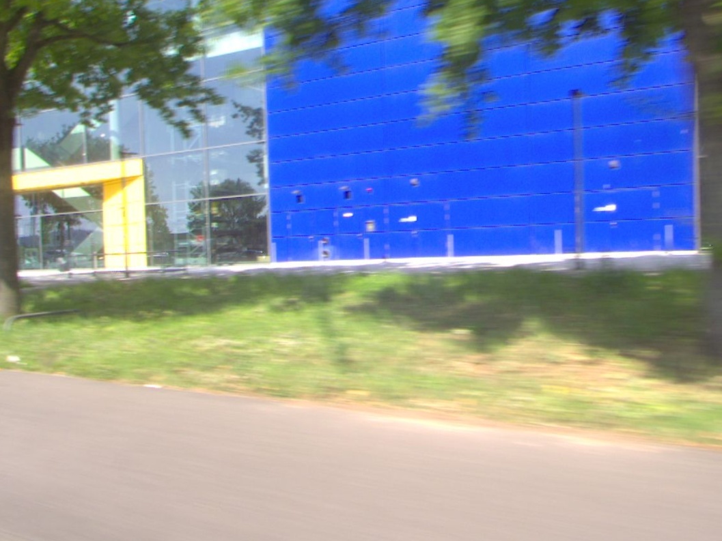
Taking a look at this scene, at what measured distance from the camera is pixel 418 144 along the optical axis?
25662 millimetres

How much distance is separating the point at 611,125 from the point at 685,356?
674 inches

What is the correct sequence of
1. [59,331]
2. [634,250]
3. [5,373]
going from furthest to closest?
[634,250], [59,331], [5,373]

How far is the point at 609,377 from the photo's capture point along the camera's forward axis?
679 centimetres

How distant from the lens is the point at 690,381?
631 centimetres

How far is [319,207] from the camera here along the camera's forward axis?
27933mm

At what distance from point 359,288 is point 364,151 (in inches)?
571

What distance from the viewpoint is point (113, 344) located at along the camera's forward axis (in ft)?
30.3

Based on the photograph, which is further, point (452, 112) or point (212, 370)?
point (212, 370)

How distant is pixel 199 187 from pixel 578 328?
2483cm

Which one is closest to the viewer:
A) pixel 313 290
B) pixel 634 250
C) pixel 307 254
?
pixel 313 290

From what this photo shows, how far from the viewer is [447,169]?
2510 centimetres

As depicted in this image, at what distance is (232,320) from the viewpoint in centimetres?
1106

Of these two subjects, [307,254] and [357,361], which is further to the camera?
[307,254]

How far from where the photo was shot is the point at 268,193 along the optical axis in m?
29.2

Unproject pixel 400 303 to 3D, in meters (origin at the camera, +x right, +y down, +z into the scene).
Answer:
(0.70, 0.55, 11.76)

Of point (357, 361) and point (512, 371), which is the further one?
point (357, 361)

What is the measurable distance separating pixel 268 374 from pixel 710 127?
5.01 meters

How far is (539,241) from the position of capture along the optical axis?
925 inches

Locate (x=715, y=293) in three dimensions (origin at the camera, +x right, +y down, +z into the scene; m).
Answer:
(3.54, 0.21, 6.58)

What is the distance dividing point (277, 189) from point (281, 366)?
22.2 m

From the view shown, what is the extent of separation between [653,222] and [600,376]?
16681 millimetres

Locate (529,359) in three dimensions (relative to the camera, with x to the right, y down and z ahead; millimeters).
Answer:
(1884, 954, 7439)
